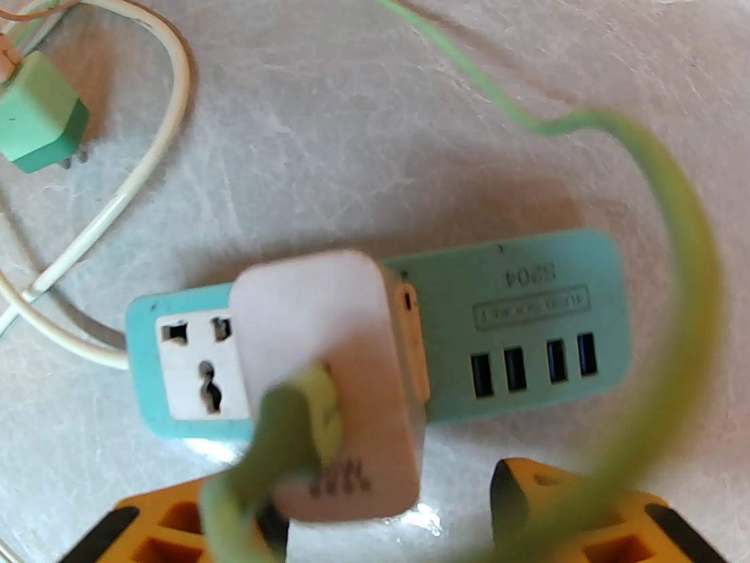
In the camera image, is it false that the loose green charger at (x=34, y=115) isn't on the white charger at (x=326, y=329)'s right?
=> no
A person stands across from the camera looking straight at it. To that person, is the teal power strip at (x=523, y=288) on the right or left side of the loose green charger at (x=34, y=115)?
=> left
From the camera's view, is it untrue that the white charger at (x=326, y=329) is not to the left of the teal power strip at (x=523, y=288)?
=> yes
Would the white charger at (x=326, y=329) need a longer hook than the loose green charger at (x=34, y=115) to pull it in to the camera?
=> no
